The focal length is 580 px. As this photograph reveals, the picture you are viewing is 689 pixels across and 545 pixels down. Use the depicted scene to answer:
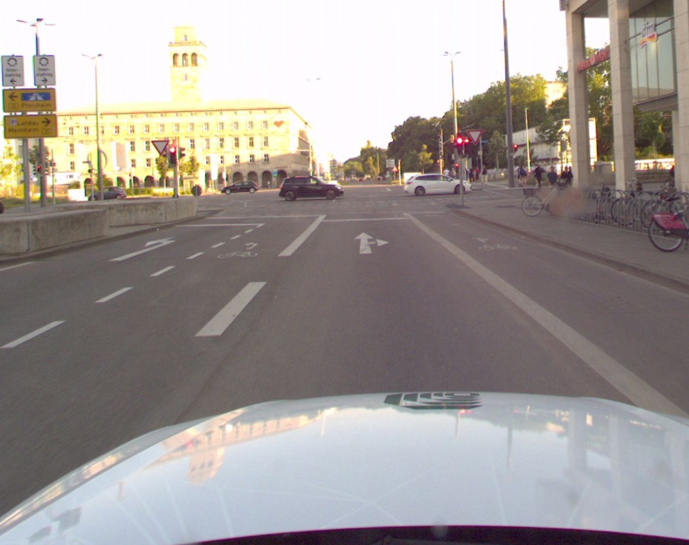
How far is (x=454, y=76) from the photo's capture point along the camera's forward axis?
6187 cm

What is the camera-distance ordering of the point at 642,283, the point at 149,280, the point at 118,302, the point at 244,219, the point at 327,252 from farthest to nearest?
the point at 244,219, the point at 327,252, the point at 149,280, the point at 118,302, the point at 642,283

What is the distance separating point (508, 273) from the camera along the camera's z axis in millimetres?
8863

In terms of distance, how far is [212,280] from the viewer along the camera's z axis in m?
9.47

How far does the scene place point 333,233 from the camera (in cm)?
1678

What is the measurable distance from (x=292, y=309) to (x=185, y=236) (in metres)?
11.0

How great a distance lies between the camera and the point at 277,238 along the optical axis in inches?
620

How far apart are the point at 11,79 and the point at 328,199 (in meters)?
22.7

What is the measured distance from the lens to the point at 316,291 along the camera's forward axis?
819cm

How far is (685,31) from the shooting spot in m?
16.7

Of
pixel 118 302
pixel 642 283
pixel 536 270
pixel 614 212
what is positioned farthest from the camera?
pixel 614 212

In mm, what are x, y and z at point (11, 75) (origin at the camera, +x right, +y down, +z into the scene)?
(-9649, -5784, 17895)

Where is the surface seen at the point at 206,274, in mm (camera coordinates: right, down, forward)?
(-2164, -24, 10049)

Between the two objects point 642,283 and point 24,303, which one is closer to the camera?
point 642,283

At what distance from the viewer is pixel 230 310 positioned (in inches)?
289

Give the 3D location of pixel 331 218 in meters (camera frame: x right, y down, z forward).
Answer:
(-0.40, -2.08, 22.78)

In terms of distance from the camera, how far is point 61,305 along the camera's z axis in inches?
320

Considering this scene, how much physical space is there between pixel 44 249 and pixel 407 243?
784 centimetres

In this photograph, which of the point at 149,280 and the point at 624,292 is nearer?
the point at 624,292

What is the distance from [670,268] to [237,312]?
5.97 meters

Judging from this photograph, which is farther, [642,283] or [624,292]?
[642,283]

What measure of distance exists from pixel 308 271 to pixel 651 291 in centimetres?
524

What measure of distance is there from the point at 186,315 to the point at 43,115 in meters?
14.0
